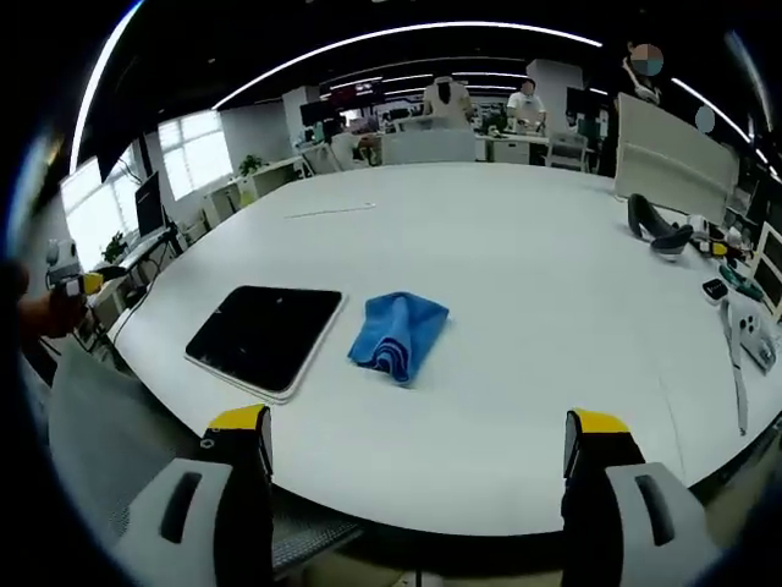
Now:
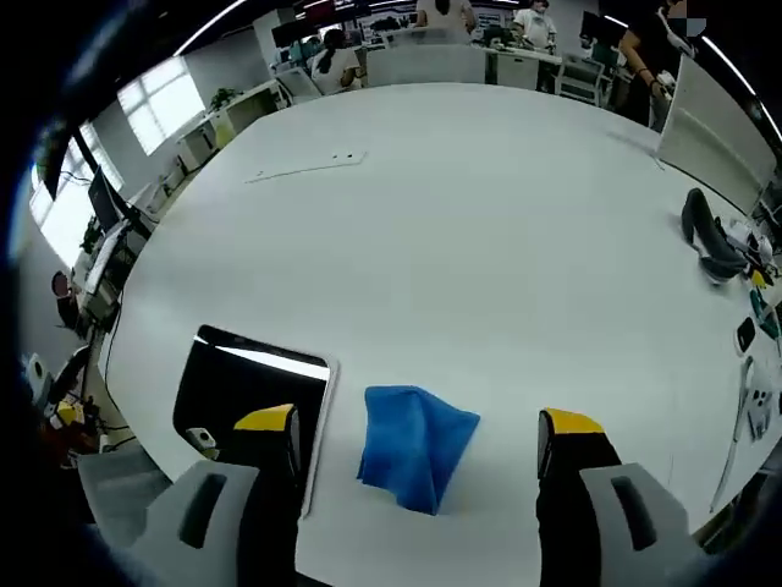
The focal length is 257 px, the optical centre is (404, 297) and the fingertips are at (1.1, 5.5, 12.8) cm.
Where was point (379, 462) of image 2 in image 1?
[367, 342]
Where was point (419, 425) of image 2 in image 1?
[403, 313]
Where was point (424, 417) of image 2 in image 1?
[408, 309]
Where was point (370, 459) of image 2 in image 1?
[361, 341]
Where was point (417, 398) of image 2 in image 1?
[404, 298]
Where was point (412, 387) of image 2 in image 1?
[401, 292]
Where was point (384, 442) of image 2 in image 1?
[374, 329]
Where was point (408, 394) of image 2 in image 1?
[398, 297]
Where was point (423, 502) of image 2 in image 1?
[401, 367]
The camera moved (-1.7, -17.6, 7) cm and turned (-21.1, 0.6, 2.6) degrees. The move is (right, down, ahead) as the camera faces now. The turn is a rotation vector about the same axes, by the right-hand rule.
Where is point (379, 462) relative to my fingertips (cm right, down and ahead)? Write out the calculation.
Same point in image 1: (367, 342)
Lens distortion: too large to triangulate
Estimated depth: about 17.0 cm
Right of the camera: about -2.0 cm
Down from the camera: about 12.9 cm
Offset = (right, down, depth) - fingertips = (-2.0, 12.9, 17.0) - (1.1, 5.5, 12.8) = (-3.1, 7.4, 4.2) cm
Between the fingers? no
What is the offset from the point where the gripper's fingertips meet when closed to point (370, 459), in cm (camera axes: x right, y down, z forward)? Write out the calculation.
Same point in image 1: (361, 341)
Lens distortion: too large to triangulate
Estimated depth: about 17.3 cm
Right of the camera: about -2.7 cm
Down from the camera: about 12.7 cm
Offset = (right, down, depth) - fingertips = (-2.7, 12.7, 17.3) - (1.1, 5.5, 12.8) = (-3.8, 7.2, 4.5) cm
Between the fingers? no
